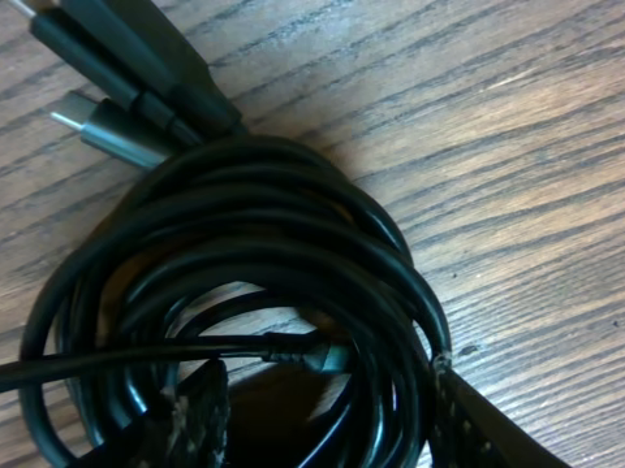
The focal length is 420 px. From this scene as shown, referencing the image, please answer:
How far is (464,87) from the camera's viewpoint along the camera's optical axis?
10.1 cm

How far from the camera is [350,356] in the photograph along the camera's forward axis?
98mm

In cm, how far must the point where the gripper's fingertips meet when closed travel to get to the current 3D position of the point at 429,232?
4.7

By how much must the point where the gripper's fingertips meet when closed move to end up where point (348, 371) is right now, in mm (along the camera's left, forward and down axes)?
(-5, 4, -2)

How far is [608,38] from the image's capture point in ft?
0.331

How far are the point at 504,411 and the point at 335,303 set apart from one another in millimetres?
86

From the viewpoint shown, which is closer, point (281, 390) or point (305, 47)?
point (305, 47)

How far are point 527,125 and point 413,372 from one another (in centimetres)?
6.9

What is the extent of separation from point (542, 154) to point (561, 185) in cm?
1.1

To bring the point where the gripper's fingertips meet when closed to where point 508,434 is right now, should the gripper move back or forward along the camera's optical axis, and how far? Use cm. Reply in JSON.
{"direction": "back", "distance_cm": 3.4}

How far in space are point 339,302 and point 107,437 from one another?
0.064 meters

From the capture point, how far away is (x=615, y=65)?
10.3cm

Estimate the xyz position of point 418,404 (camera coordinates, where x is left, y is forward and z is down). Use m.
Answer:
(-0.023, 0.089, 0.037)

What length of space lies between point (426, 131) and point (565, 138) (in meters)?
0.038

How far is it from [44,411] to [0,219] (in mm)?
45

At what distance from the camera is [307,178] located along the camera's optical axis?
85 mm

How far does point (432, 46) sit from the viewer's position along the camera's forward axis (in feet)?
0.321

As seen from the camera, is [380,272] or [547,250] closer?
[380,272]

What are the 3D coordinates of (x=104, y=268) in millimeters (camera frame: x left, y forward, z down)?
(42, 87, 7)

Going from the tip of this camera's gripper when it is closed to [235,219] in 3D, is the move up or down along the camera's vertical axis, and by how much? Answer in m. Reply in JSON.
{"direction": "up", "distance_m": 0.037}

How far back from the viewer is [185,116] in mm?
87

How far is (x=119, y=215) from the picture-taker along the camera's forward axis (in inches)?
3.36

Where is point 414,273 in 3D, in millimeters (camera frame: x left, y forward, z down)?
(-21, 87, 8)

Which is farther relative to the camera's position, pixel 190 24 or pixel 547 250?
pixel 547 250

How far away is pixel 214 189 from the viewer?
8.3 cm
